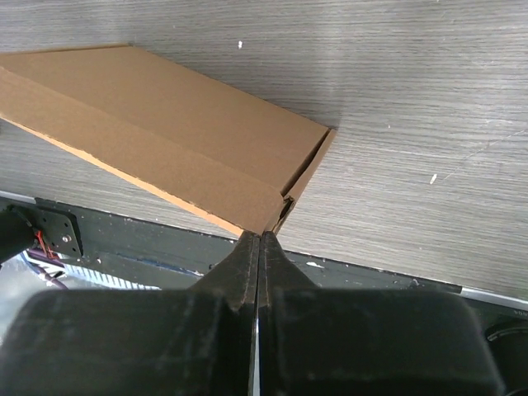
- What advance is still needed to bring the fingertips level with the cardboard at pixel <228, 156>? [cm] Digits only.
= 4.4
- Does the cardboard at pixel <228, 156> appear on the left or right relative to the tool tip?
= left
